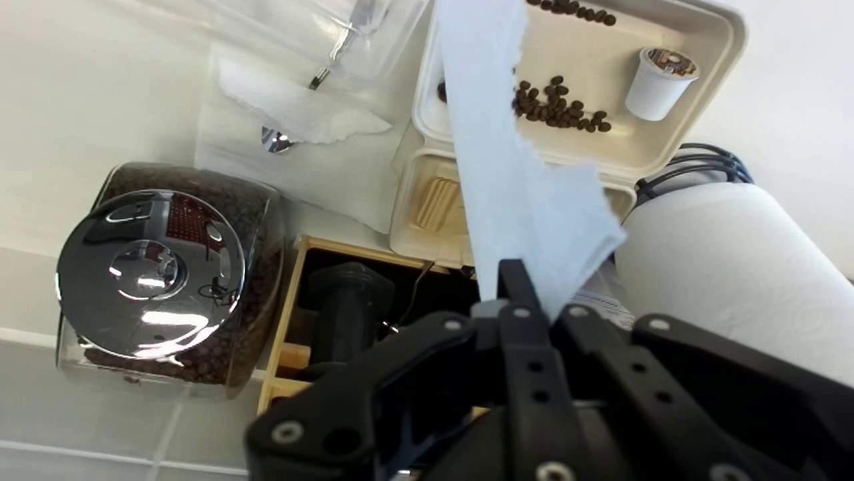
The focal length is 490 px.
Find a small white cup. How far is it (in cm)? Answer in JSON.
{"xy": [654, 86], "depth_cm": 40.4}
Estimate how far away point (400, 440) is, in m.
0.106
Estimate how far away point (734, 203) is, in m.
0.438
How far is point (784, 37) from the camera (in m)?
0.422
